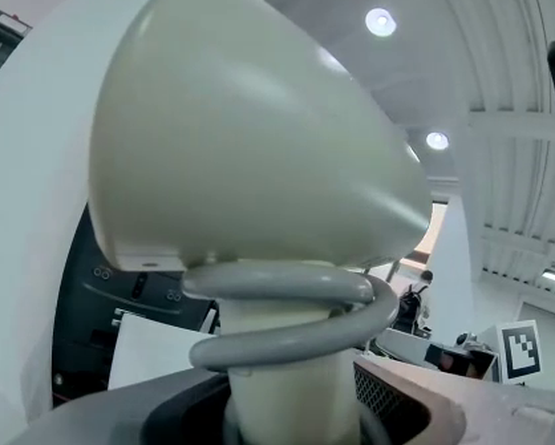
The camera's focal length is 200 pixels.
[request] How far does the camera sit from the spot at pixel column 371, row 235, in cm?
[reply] roughly 7.5 cm
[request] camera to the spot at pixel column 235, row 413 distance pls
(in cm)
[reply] roughly 5.9 cm
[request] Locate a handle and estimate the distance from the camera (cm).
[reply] column 287, row 433, 5.0 cm
